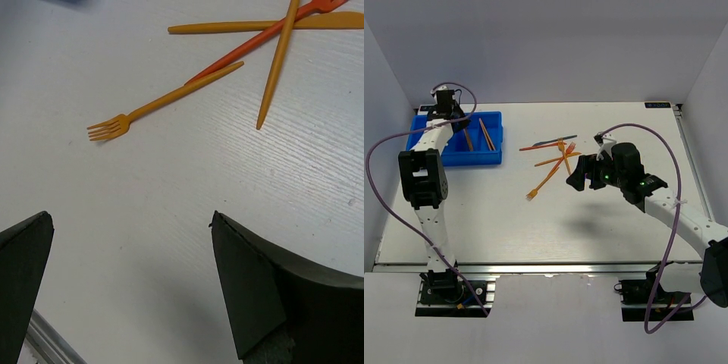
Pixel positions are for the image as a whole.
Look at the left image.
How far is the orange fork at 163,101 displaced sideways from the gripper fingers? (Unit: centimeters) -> right: 2.5 centimeters
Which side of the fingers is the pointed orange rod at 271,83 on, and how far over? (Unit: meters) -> right: 0.121 meters
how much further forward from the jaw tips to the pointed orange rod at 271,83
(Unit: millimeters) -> roughly 162 millimeters
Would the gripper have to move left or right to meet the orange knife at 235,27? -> right
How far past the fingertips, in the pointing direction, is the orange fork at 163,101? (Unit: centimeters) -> roughly 18.6 centimeters
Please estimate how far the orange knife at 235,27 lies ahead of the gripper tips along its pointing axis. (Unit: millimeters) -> roughly 221 millimeters
